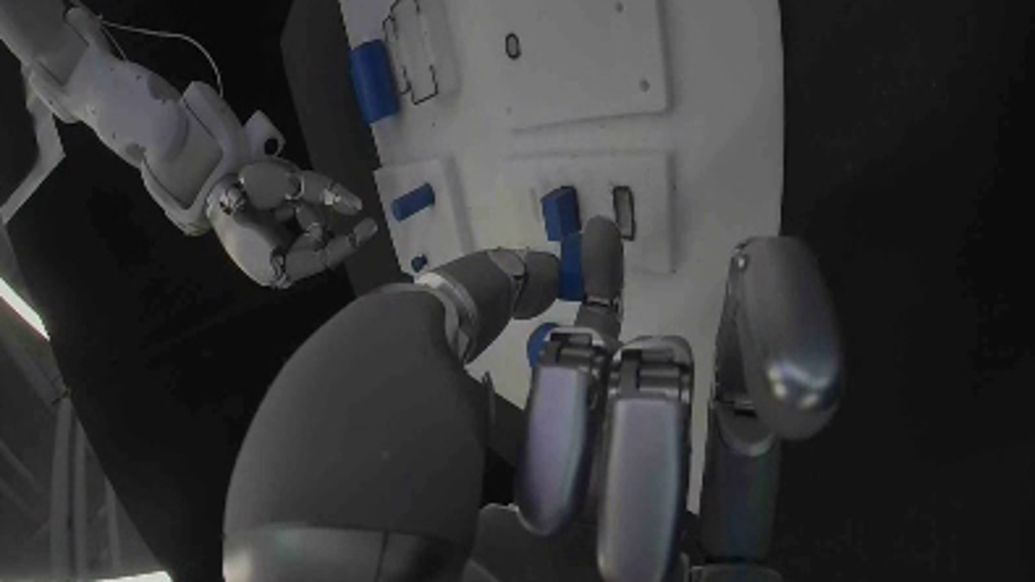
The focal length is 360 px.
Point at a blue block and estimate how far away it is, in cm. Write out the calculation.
Position in the image: (370, 66)
Edges: (364, 46), (382, 117)
Apparent size = √((382 - 364)² + (117 - 46)²) = 73 px
Actual size ≈ 5.6 cm
Depth = focal length · actual size / apparent size = 360 · 5.6 / 73 = 27.6 cm
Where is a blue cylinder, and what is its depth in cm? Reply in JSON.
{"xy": [423, 197], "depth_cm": 29.2}
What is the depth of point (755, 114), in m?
0.117
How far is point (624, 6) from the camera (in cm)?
13.2
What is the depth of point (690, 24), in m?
0.122
